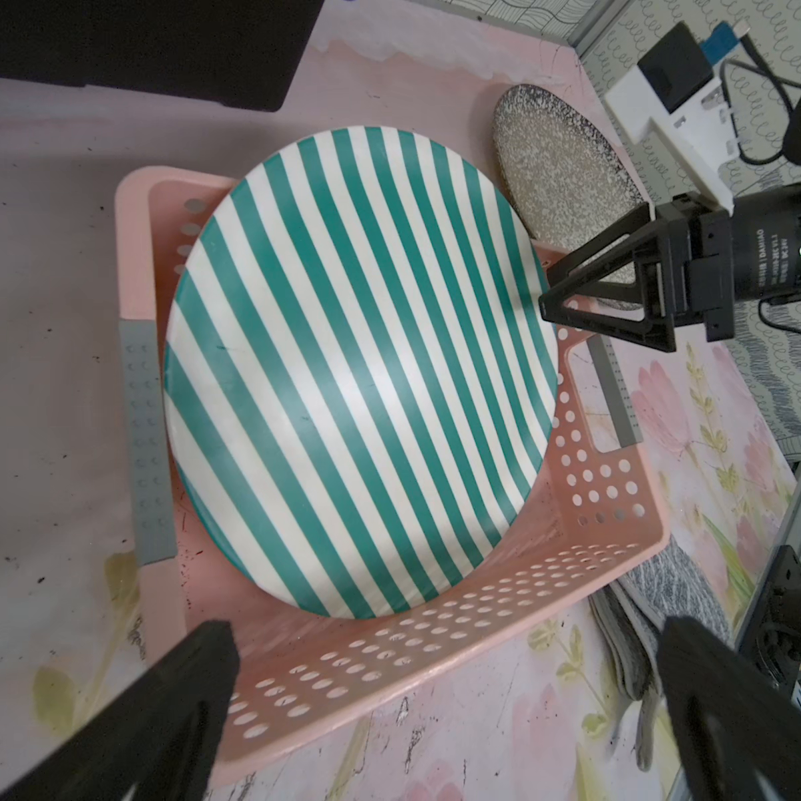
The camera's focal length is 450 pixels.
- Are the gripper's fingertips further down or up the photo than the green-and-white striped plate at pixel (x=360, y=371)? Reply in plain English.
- In the photo, the gripper's fingertips appear further down.
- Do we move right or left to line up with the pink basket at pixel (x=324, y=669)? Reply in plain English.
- The lateral correction needed for the pink basket at pixel (x=324, y=669) is to the left.
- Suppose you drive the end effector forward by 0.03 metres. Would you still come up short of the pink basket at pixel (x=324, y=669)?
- yes
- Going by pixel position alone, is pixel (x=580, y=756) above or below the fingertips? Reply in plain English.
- In the photo, pixel (x=580, y=756) is below the fingertips.
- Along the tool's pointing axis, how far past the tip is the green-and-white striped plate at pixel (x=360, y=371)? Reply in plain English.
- Measured along the approach axis, the fingertips are short of the green-and-white striped plate at pixel (x=360, y=371) by 15.7 centimetres.
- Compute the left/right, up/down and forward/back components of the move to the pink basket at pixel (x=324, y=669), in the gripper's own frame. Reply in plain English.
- The fingertips will meet the pink basket at pixel (x=324, y=669) after a gripper-frame move of 5.5 centimetres left, 10.6 centimetres down and 6.4 centimetres forward.
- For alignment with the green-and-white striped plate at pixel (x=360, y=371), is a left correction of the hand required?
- yes
